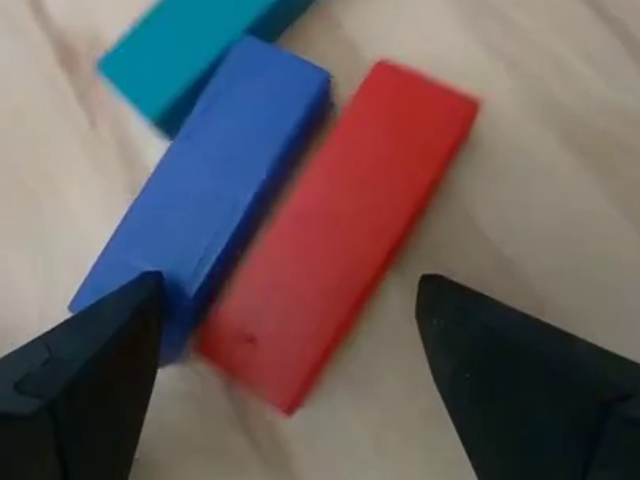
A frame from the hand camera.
Q: If the red bar and the blue block seen at (189, 224) got mixed up and traded places, where would the red bar sit relative to the blue block seen at (189, 224) afterward, right or left?
A: left
Q: If this photo were rotated 180 degrees, which side of the blue block seen at (189, 224) would the red bar be on: left or right?
A: left
